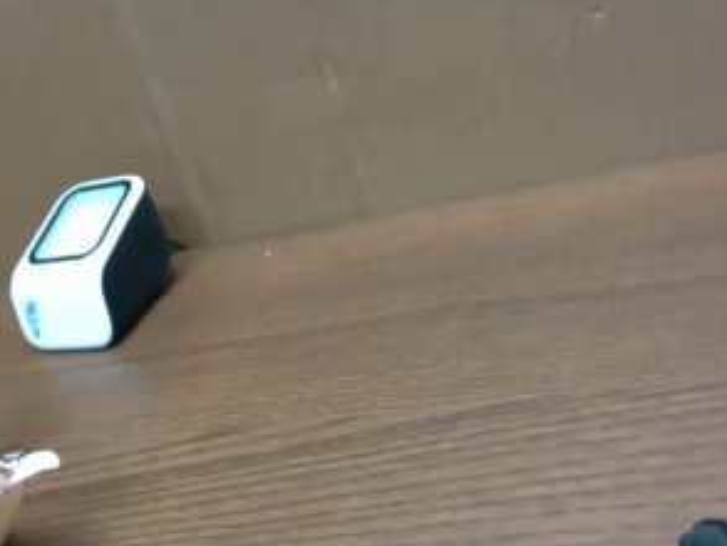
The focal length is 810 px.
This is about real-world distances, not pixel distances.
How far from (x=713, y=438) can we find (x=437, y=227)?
0.956 feet

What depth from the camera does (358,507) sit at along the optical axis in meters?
0.367

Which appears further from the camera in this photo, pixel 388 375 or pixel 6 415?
pixel 6 415

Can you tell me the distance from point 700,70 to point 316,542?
413 millimetres

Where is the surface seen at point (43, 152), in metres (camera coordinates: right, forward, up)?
(-0.286, 0.695, 0.108)

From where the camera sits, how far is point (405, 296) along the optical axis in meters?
0.529

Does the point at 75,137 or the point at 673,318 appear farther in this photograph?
the point at 75,137

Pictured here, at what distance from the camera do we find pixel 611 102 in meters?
0.584

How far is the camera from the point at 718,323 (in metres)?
0.418

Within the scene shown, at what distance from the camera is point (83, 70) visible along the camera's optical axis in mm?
646

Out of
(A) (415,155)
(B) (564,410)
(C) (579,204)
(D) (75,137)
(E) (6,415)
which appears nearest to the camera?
(B) (564,410)

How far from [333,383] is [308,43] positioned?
0.273 metres

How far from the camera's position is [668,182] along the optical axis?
56.8 cm

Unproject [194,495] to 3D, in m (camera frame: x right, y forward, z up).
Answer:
(-0.087, 0.406, -0.113)

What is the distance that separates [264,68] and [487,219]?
0.205 meters

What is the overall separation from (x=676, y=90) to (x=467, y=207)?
0.538ft

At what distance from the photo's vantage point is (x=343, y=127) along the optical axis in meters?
0.628

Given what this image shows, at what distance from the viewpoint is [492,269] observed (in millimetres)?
527

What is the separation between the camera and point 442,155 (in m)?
0.624

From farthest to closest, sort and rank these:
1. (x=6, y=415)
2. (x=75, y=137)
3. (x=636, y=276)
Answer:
(x=75, y=137) > (x=6, y=415) > (x=636, y=276)

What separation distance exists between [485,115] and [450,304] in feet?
0.566

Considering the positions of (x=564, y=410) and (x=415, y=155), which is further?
(x=415, y=155)

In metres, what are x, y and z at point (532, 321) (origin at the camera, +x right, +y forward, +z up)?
(0.094, 0.464, -0.027)
